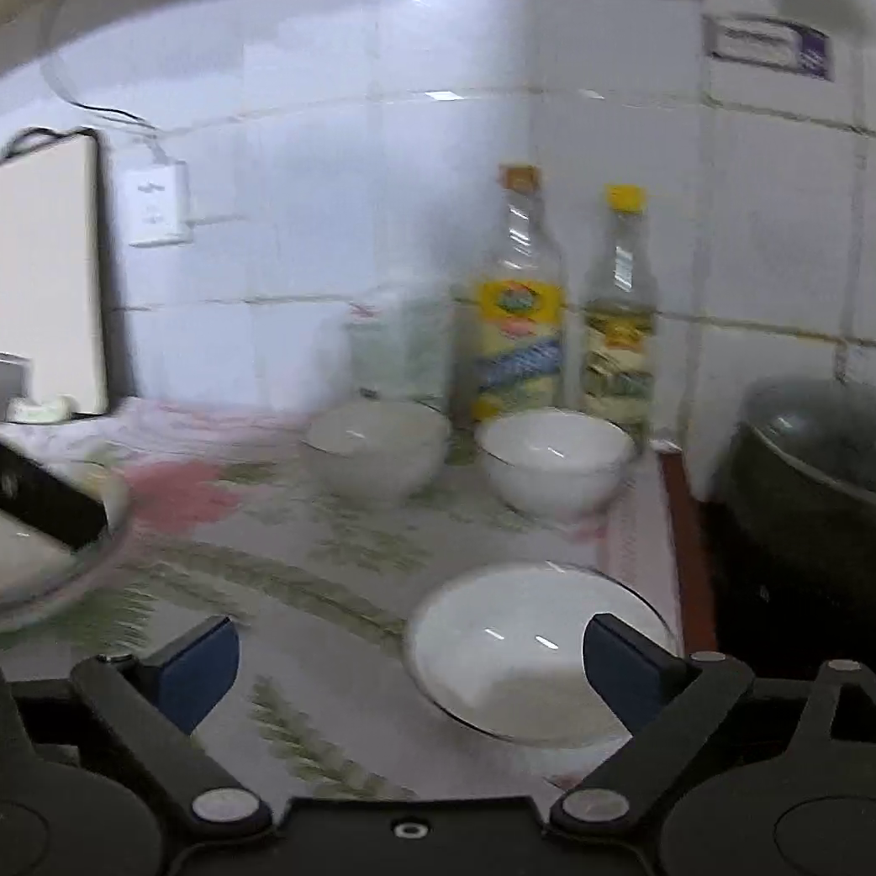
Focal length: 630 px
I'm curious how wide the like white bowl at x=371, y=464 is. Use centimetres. 10.7
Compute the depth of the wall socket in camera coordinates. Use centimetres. 62.3
